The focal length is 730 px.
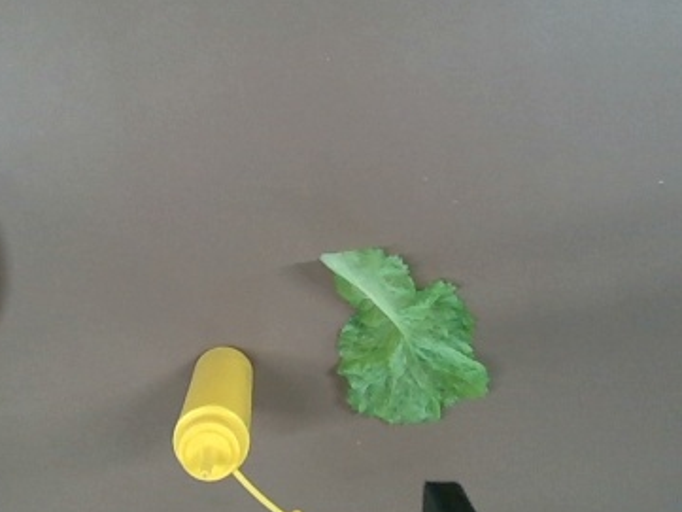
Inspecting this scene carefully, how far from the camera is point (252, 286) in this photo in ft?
1.89

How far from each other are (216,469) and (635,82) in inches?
16.65

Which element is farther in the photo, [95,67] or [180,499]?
[180,499]

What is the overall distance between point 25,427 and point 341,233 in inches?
11.93

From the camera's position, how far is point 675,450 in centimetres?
63.9

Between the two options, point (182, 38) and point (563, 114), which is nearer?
point (182, 38)

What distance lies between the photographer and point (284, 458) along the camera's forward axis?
606 mm

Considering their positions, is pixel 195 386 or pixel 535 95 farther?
pixel 535 95

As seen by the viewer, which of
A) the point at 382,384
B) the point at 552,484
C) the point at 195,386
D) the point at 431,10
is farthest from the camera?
the point at 552,484

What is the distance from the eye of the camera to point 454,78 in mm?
565

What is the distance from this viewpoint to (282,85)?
0.55 metres

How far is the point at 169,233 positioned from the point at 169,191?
0.03 metres

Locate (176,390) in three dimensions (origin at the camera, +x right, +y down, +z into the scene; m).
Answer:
(-0.134, 0.109, 0.586)

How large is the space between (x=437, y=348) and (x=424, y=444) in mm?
89

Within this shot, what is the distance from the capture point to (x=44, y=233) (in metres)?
0.55

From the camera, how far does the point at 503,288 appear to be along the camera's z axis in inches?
23.57

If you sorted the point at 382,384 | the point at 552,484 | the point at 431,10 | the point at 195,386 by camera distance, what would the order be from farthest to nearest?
1. the point at 552,484
2. the point at 382,384
3. the point at 431,10
4. the point at 195,386

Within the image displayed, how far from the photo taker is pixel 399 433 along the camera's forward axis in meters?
0.61

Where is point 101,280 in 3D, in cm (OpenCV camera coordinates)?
(-19.0, 2.0, 56.4)

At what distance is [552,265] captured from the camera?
60.0cm

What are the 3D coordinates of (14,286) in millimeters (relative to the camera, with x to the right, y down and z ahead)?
(-259, 24, 558)

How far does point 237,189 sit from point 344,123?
9.7 cm

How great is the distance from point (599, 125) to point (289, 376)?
1.024 ft
